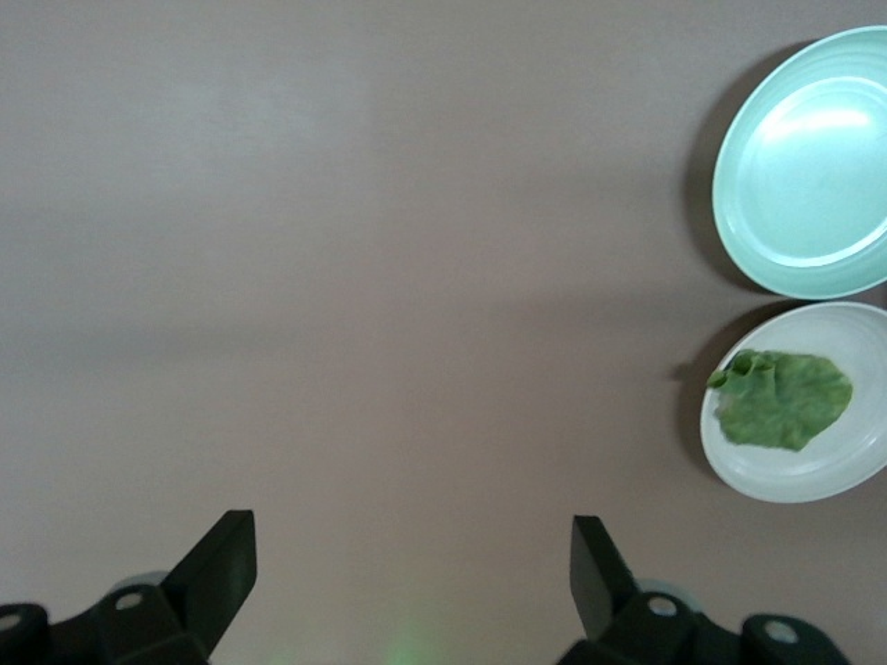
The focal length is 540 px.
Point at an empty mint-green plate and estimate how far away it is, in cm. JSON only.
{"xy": [811, 166], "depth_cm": 42.4}
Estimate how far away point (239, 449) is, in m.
0.521
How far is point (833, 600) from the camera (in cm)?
58.1
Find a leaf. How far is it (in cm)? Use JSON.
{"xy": [779, 399], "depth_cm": 47.7}
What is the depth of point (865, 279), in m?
0.438
